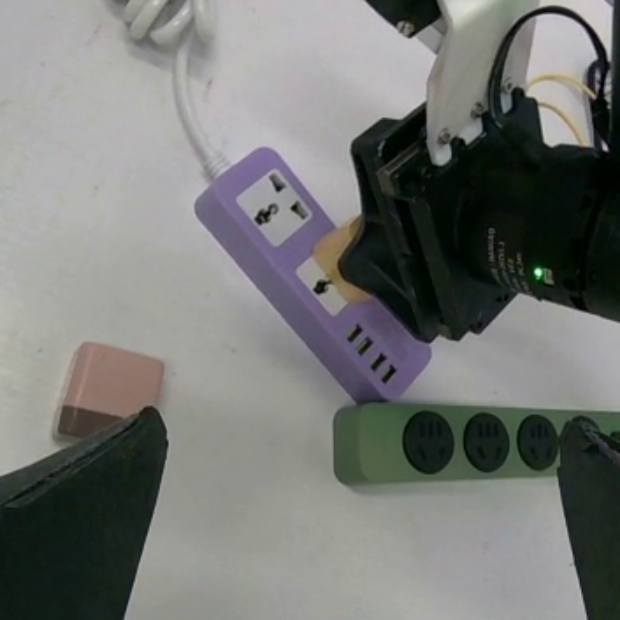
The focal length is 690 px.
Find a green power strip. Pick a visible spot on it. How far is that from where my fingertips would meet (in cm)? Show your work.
Where the fingertips would meet: pixel (359, 434), depth ≈ 14.9 cm
Green power strip: pixel (387, 443), depth ≈ 39.3 cm
Ahead = object depth − fingertip depth = 39.3 − 14.9 = 24.4 cm
Right of the fingertips ≈ 0.6 cm
Down from the fingertips ≈ 3.4 cm
Straight-line distance = √(ahead² + right² + down²) = √(24.4² + 0.6² + 3.4²) = 24.6 cm
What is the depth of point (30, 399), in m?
0.323
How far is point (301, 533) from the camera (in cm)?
38.6
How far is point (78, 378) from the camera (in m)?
0.314
